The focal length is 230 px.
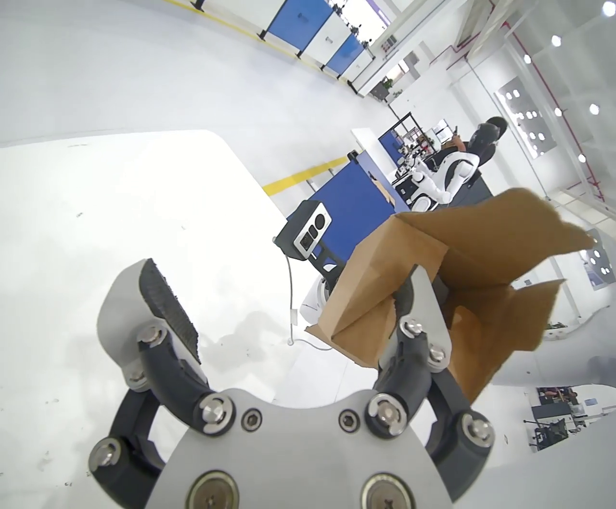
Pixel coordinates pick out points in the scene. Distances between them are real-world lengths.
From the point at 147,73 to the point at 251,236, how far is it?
1867mm

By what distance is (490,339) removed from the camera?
4.71 inches

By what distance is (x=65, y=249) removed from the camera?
0.31 meters

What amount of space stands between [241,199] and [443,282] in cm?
53.2

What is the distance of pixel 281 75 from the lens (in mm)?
3333

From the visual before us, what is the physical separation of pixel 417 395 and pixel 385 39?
758.1cm

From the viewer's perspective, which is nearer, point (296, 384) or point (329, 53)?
point (296, 384)

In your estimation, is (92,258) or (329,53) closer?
(92,258)

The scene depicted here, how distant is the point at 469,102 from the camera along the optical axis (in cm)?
553.6

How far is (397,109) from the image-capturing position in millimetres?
6284

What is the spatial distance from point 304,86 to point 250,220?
4346 millimetres

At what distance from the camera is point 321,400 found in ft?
4.39

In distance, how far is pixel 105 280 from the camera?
32.7cm

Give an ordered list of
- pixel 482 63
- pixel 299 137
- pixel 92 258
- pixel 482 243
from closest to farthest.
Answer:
1. pixel 482 243
2. pixel 92 258
3. pixel 299 137
4. pixel 482 63

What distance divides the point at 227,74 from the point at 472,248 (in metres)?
3.00

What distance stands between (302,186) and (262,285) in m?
1.94

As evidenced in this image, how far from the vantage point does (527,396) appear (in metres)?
4.64

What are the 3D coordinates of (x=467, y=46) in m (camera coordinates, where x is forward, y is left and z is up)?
(5.162, -4.148, 5.321)

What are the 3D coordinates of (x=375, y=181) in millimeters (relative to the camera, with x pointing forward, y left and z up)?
(1091, -361, 376)

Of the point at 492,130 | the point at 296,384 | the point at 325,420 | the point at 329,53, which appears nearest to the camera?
the point at 325,420

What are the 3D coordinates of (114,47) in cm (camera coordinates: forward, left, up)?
(141.1, 127.1, 145.3)

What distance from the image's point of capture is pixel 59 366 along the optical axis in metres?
0.25

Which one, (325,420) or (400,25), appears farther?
(400,25)
